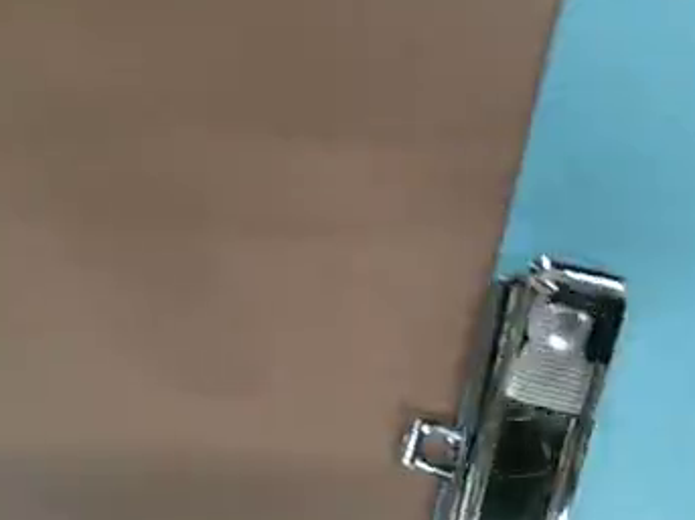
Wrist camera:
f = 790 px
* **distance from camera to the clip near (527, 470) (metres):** 0.169
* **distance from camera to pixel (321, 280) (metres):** 0.176
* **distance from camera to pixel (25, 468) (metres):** 0.195
